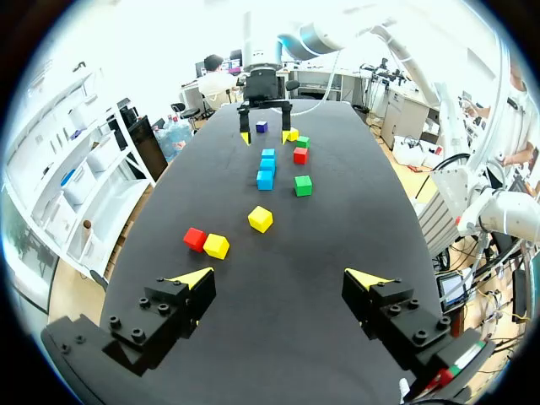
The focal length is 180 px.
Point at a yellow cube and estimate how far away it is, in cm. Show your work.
Pixel: (261, 219)
Opposite edges: (251, 212), (270, 225)
Apparent size = √((270 − 251)² + (225 − 212)²) = 23 px
Physical size ≈ 4.0 cm
Distance = focal length × physical size / apparent size = 180 × 4.0 / 23 = 31.3 cm
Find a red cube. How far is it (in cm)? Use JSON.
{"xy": [196, 238], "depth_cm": 28.4}
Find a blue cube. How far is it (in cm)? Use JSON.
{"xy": [265, 179], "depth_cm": 36.9}
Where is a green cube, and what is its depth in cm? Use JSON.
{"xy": [302, 181], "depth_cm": 35.9}
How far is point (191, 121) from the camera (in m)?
2.179
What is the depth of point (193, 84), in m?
2.112
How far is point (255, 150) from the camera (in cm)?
49.5
